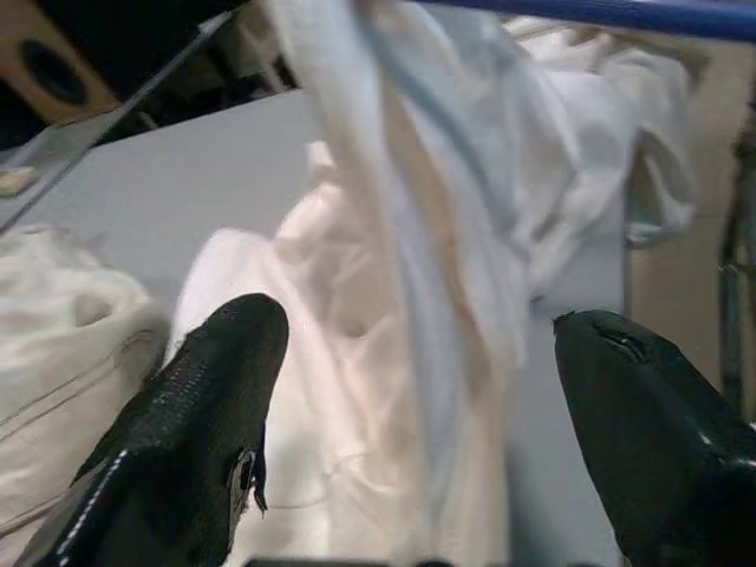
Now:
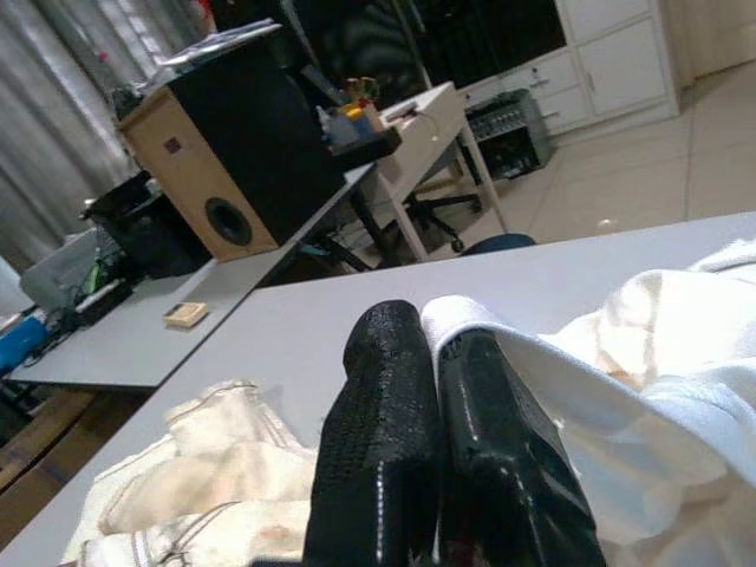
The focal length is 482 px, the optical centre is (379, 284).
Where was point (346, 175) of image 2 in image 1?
[200, 25]
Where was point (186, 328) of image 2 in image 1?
[11, 195]
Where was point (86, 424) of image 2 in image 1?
out of view
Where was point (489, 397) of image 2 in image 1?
on the gripper
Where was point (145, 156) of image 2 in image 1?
out of view
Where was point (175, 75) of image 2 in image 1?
out of view
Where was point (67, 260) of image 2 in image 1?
out of view
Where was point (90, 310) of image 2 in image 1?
out of view
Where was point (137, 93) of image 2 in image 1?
out of view
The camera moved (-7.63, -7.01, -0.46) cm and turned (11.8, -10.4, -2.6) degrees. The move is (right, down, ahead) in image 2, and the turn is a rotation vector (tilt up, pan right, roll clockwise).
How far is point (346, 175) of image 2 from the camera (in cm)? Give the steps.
In image 1: (200, 25)
Lens distortion: small
With the camera's turn undone = (200, 25) rotated by (-11.8, 10.4, 2.6) degrees = (313, 145)
Parallax in x = 313 − 346 = -33 px
Pixels from centre = 313 − 379 = -66 px
Depth = (focal length × move right − pixels from centre × move ahead) ÷ parallax = (482 × (-7.63) − (-66) × (-0.46)) ÷ (-33) = (-3677.66 − 30.36) ÷ (-33) = -3708.02 ÷ (-33) = 112.4 cm
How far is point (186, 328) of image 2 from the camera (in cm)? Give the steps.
In image 1: (11, 195)
Lens distortion: small
With the camera's turn undone = (11, 195) rotated by (-11.8, 10.4, 2.6) degrees = (140, 287)
Parallax in x = 140 − 186 = -46 px
Pixels from centre = 140 − 379 = -239 px
Depth = (focal length × move right − pixels from centre × move ahead) ÷ parallax = (482 × (-7.63) − (-239) × (-0.46)) ÷ (-46) = (-3677.66 − 109.94) ÷ (-46) = -3787.6 ÷ (-46) = 82.3 cm
